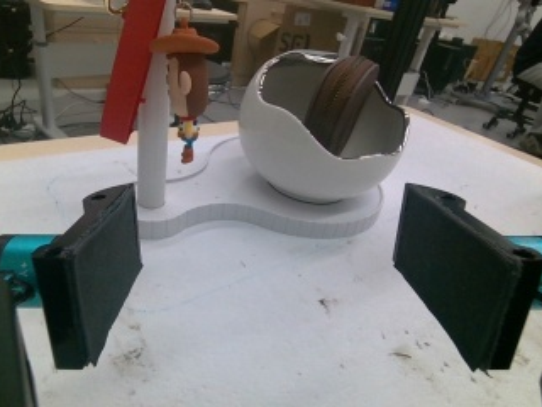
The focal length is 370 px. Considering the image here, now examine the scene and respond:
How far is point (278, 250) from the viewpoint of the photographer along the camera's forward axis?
0.268 meters

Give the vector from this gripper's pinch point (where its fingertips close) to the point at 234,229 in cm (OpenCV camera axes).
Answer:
(-2.7, 1.3, 16.3)

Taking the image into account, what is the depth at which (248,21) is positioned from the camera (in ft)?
8.077

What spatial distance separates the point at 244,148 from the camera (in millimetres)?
289

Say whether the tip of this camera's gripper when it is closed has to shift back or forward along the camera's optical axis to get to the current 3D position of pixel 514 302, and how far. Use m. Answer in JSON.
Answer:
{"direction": "back", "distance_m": 0.042}

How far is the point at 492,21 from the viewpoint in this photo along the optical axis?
3.969 m

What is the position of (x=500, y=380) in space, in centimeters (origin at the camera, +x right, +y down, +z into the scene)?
(12.4, 9.7, 21.3)

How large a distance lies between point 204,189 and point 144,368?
0.154 m

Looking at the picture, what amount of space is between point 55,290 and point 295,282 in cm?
19.1

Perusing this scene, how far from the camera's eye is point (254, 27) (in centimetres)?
246.6

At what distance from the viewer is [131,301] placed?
199 mm

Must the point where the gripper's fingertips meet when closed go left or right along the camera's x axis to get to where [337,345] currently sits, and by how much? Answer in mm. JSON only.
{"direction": "right", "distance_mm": 37}

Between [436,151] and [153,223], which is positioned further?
[436,151]

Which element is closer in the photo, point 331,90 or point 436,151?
point 331,90

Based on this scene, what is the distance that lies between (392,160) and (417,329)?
117 millimetres

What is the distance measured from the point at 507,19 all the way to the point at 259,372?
490.3 cm

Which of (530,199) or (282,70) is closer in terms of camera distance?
(282,70)

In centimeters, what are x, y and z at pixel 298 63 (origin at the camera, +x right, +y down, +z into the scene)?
(2.2, -11.6, 30.7)

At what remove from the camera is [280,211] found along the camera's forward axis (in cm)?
28.7

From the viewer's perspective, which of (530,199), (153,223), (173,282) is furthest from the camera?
(530,199)

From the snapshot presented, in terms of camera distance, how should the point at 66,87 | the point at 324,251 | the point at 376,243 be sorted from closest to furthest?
1. the point at 324,251
2. the point at 376,243
3. the point at 66,87

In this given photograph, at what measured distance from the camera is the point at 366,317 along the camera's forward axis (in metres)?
0.230

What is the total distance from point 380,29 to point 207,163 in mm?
2615

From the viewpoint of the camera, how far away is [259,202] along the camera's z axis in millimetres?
290

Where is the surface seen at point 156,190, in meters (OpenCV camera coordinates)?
(-0.080, -0.009, 0.250)

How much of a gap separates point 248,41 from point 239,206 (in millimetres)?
2533

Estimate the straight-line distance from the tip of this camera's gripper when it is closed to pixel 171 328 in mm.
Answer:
111
